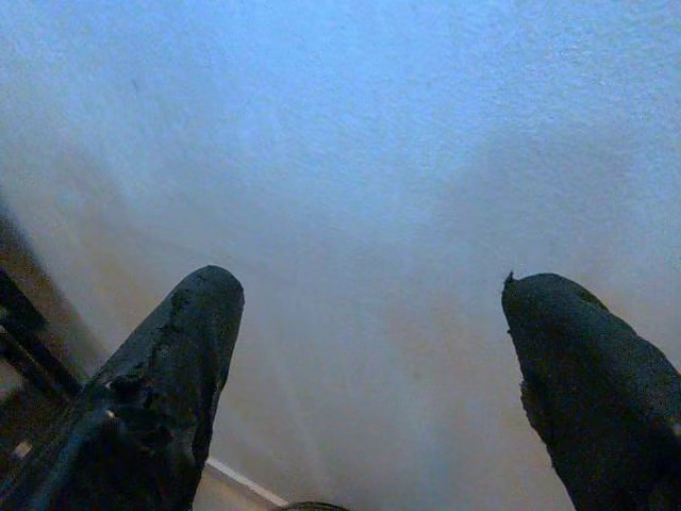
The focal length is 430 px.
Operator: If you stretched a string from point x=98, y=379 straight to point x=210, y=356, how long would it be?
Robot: Straight line: 0.02 metres.
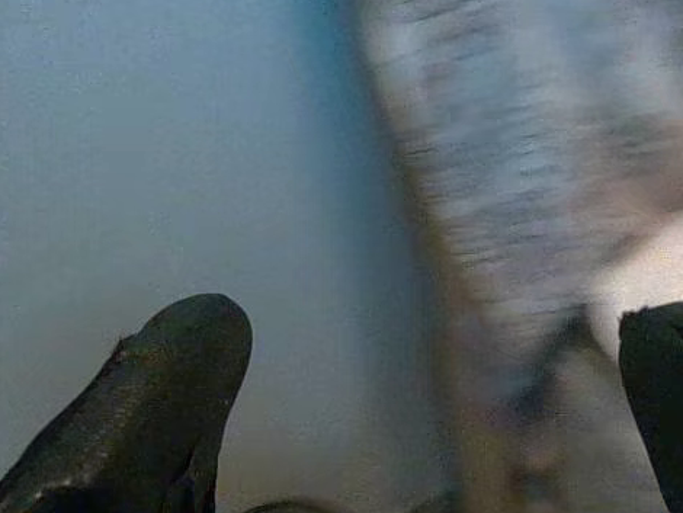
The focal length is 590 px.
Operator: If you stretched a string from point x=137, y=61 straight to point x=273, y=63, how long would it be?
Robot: Straight line: 0.11 metres.
